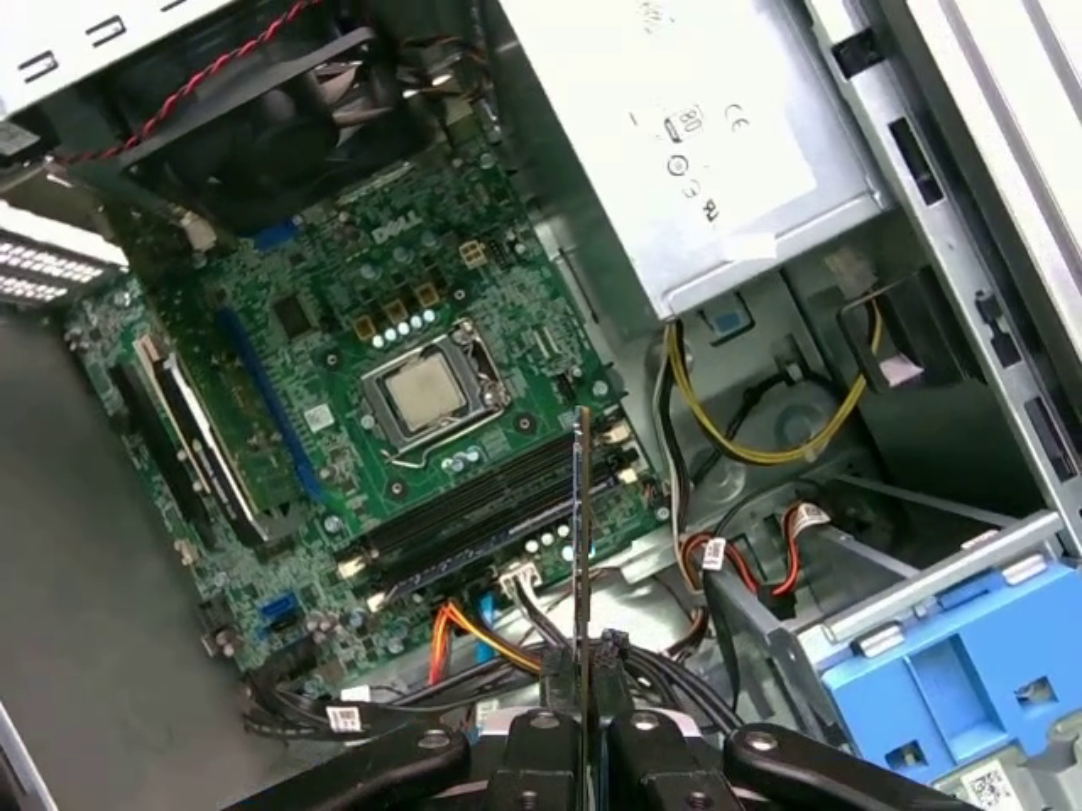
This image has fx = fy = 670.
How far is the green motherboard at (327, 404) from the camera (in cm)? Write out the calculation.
Actual size ≈ 24.2 cm
Edge pixels: (148, 485), (571, 296)
Size in pixels = √((571 - 148)² + (485 - 296)²) = 463 px
Depth = focal length · actual size / size in pixels = 670 · 24.2 / 463 = 35.0 cm
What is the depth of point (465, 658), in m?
0.32
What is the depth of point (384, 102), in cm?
25.8
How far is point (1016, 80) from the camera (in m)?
0.19
